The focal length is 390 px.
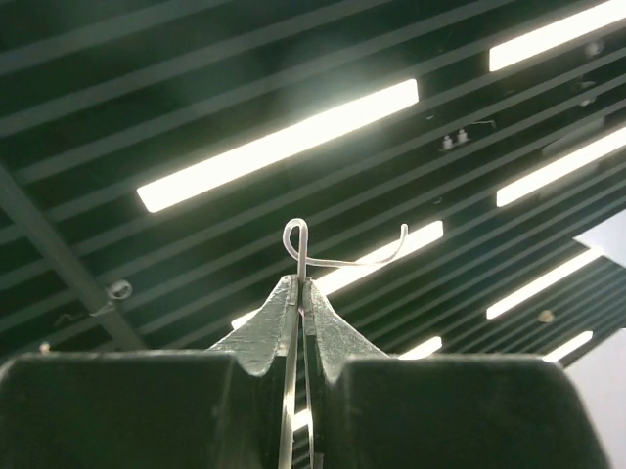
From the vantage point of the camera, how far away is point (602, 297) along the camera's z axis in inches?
116.49

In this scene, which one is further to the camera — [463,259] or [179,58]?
[463,259]

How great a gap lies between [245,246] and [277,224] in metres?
0.16

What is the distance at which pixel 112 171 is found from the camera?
4.054 ft

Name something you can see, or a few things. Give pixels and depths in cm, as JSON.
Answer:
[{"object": "dark slatted ceiling", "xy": [146, 67], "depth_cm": 110.7}]

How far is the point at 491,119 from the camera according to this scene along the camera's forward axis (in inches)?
72.34

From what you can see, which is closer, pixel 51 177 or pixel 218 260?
pixel 51 177

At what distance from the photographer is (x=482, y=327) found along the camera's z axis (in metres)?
2.53

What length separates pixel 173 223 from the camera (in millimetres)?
1405

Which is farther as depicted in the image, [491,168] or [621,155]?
[621,155]

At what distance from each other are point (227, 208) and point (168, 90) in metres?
0.46

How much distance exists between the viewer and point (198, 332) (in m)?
1.65

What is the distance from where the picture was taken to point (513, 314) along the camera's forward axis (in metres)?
2.60

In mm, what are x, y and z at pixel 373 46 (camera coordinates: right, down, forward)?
(245, -692, 1375)

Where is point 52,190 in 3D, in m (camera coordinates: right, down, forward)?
(-0.791, -0.151, 1.187)

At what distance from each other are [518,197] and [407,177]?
817mm

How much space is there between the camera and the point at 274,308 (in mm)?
106

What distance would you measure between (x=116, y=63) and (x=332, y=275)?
1.19 m
